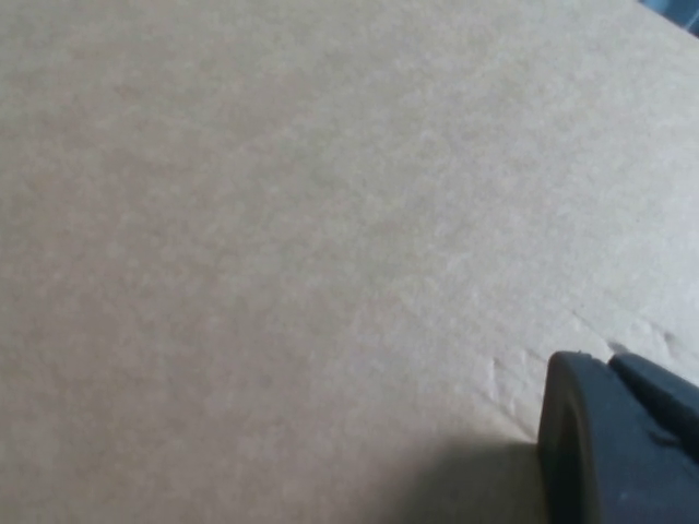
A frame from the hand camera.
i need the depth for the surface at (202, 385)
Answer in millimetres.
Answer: about 150 millimeters
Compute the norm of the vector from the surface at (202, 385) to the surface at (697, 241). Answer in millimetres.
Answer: about 180 millimeters
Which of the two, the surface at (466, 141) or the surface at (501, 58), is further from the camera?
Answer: the surface at (501, 58)
